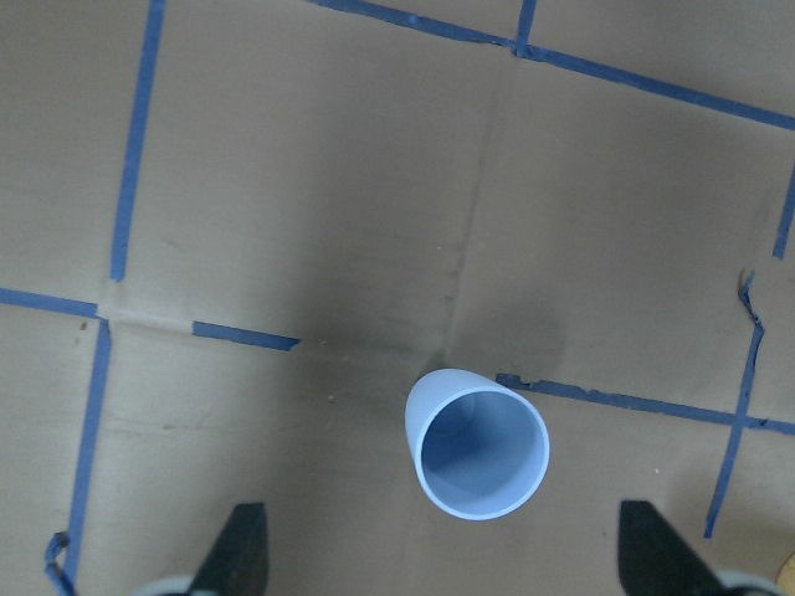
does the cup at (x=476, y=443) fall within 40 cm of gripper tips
yes
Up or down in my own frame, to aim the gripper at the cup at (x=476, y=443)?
down
